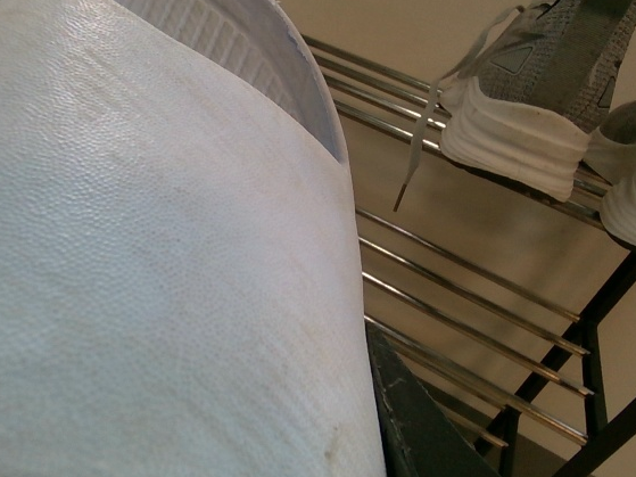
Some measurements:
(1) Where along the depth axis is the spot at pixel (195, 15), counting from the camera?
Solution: approx. 9.1 centimeters
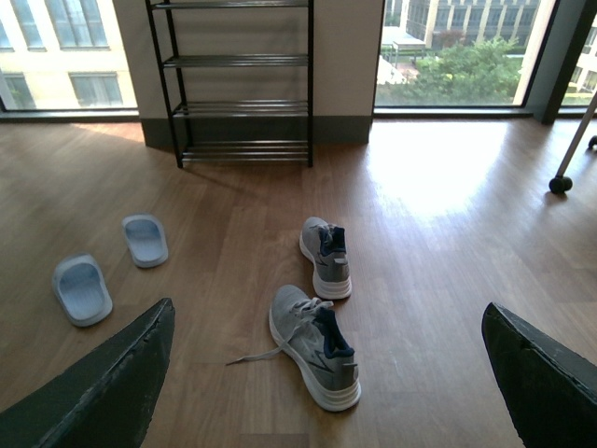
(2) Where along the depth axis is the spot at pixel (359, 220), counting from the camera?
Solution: approx. 103.7 centimeters
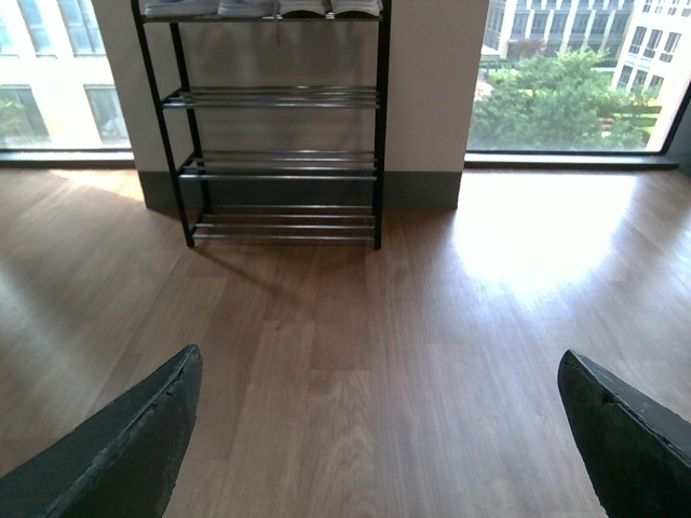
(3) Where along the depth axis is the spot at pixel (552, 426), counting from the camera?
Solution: approx. 68.8 centimeters
